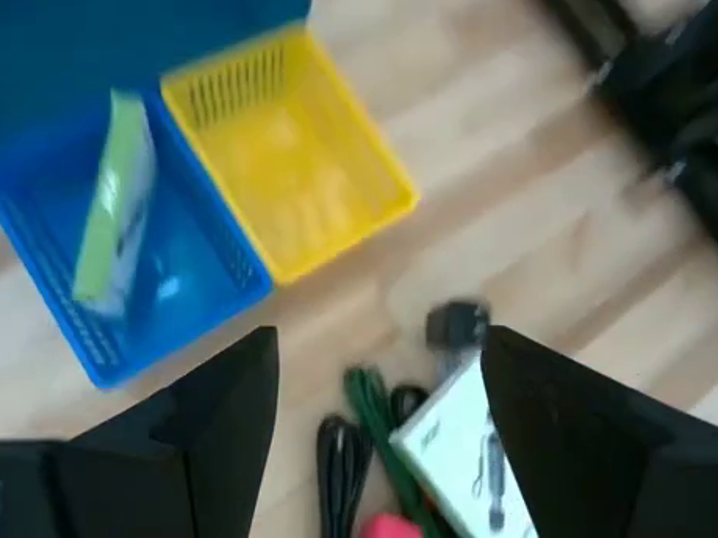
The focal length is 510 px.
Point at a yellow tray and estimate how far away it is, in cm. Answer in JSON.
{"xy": [302, 168], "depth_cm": 39.6}
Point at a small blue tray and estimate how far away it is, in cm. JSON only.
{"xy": [202, 279], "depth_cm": 35.7}
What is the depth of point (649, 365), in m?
0.417
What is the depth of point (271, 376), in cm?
9.8
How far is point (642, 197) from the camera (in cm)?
46.3
